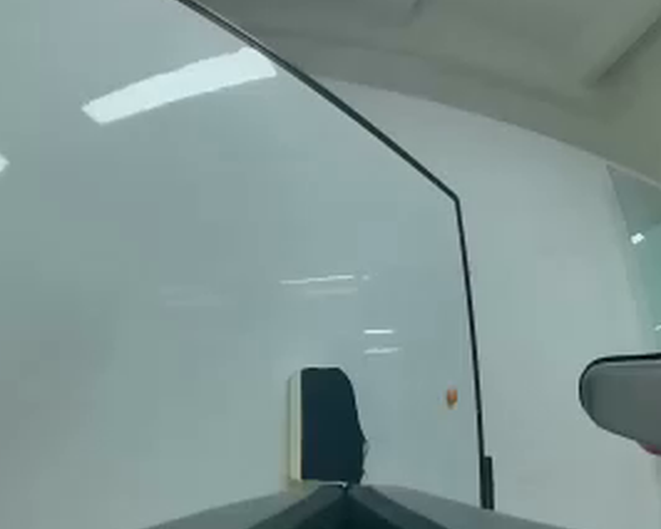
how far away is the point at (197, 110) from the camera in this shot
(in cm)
39

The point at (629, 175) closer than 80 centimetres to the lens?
no

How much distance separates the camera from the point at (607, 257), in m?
1.51

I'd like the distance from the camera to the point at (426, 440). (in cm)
52

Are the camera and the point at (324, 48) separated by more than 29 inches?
yes

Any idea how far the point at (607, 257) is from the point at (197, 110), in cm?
184

